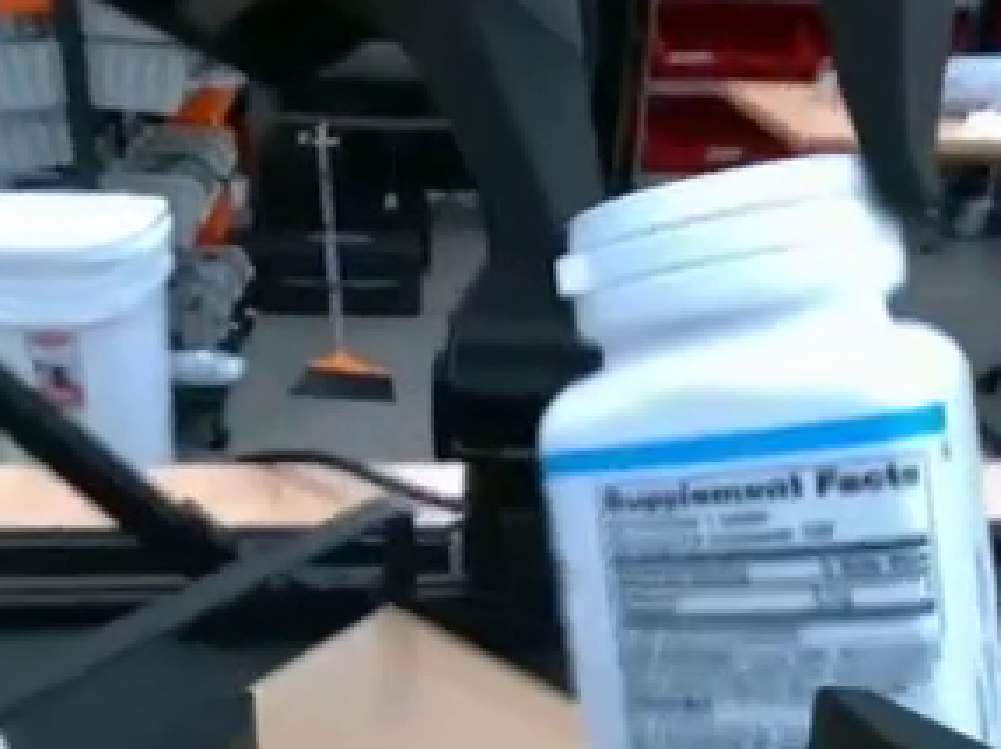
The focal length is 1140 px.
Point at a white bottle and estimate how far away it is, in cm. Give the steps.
Pixel: (761, 456)
Edges: (556, 543), (982, 482)
Span in the image = sqrt((982 - 556)^2 + (543 - 482)^2) = 430 px
Real span: about 4.9 cm
Distance from the camera = focal length * real span / span in the image = 1140 * 4.9 / 430 = 13.0 cm
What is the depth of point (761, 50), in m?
3.739
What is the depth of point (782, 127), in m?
2.295
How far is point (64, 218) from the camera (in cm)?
214.7
